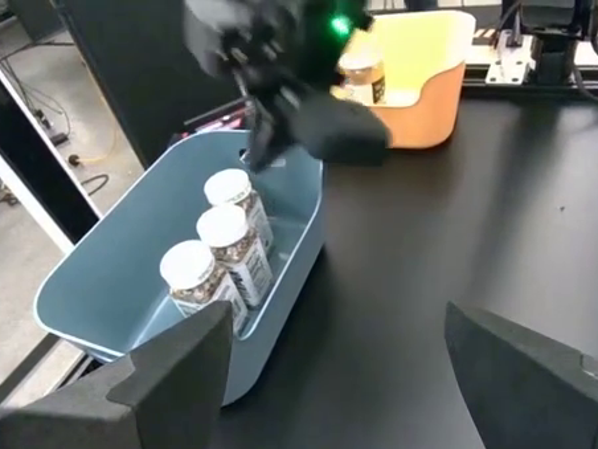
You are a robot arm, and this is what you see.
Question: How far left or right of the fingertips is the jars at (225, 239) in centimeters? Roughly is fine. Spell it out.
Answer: Eight centimetres left

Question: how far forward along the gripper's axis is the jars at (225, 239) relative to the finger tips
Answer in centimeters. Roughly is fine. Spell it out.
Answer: Twenty-six centimetres

